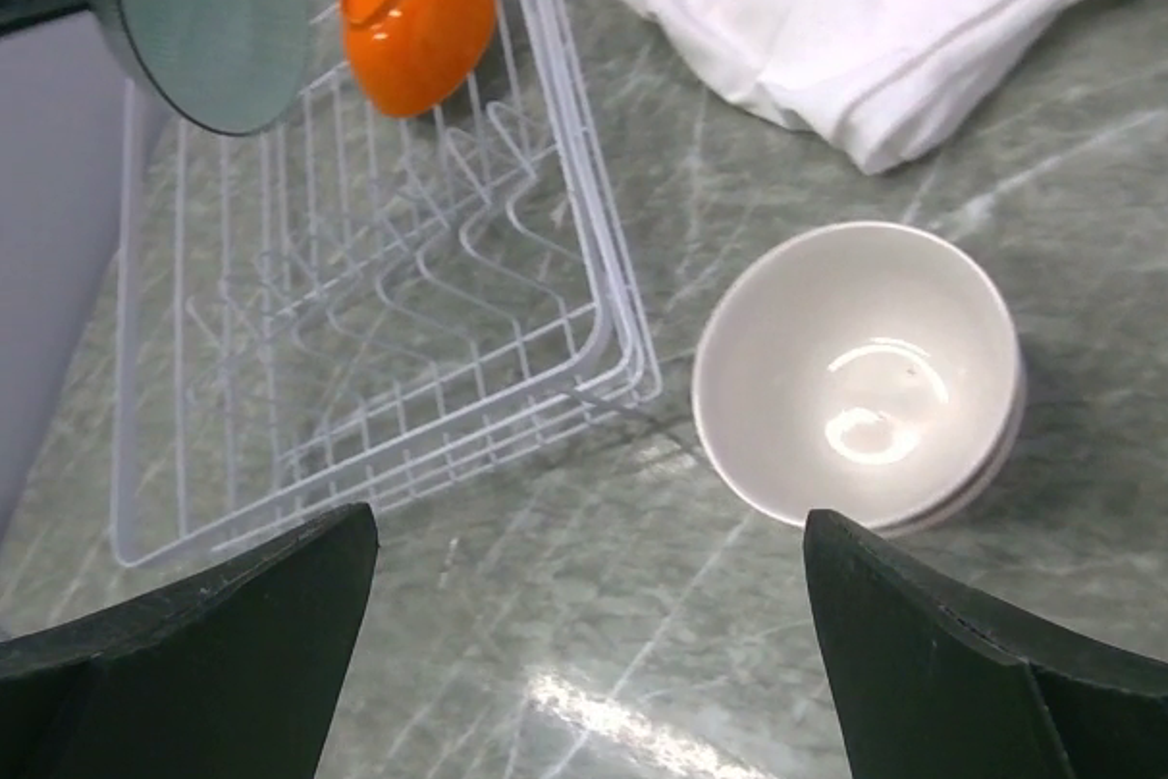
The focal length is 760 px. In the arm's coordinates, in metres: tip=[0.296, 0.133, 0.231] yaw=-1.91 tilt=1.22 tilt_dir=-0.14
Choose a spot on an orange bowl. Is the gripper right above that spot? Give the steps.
Orange bowl: at (419, 27)
Going straight down, the gripper lands at: (842, 601)
Error right in the picture ≈ -0.211 m
Error up in the picture ≈ 0.349 m
Picture right, in the arm's axes = (cos(yaw), sin(yaw)) = (cos(-1.91), sin(-1.91)) = (-0.333, -0.943)
Picture up, in the arm's axes = (-sin(yaw), cos(yaw)) = (0.943, -0.333)
Move = error right × picture right + error up × picture up = -0.211 × (-0.333, -0.943) + 0.349 × (0.943, -0.333) = (0.399, 0.083) m
Target = tip + move = (0.296, 0.133) + (0.399, 0.083) = (0.695, 0.216) m
Distance to move = √(0.399² + 0.083²) = 0.408 m
Lined up (within 0.02 m)? 0.408 ≥ 0.02, so no
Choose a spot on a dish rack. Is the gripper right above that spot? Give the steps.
Dish rack: at (372, 307)
Going straight down, the gripper lands at: (842, 601)
Error right in the picture ≈ -0.299 m
Error up in the picture ≈ 0.206 m
Picture right, in the arm's axes = (cos(yaw), sin(yaw)) = (cos(-1.91), sin(-1.91)) = (-0.333, -0.943)
Picture up, in the arm's axes = (-sin(yaw), cos(yaw)) = (0.943, -0.333)
Move = error right × picture right + error up × picture up = -0.299 × (-0.333, -0.943) + 0.206 × (0.943, -0.333) = (0.294, 0.213) m
Target = tip + move = (0.296, 0.133) + (0.294, 0.213) = (0.590, 0.346) m
Distance to move = √(0.294² + 0.213²) = 0.363 m
Lined up (within 0.02 m)? 0.363 ≥ 0.02, so no
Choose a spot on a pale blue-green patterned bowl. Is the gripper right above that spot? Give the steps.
Pale blue-green patterned bowl: at (218, 39)
Going straight down, the gripper lands at: (842, 601)
Error right in the picture ≈ -0.222 m
Error up in the picture ≈ 0.251 m
Picture right, in the arm's axes = (cos(yaw), sin(yaw)) = (cos(-1.91), sin(-1.91)) = (-0.333, -0.943)
Picture up, in the arm's axes = (-sin(yaw), cos(yaw)) = (0.943, -0.333)
Move = error right × picture right + error up × picture up = -0.222 × (-0.333, -0.943) + 0.251 × (0.943, -0.333) = (0.311, 0.126) m
Target = tip + move = (0.296, 0.133) + (0.311, 0.126) = (0.607, 0.259) m
Distance to move = √(0.311² + 0.126²) = 0.336 m
Lined up (within 0.02 m)? 0.336 ≥ 0.02, so no
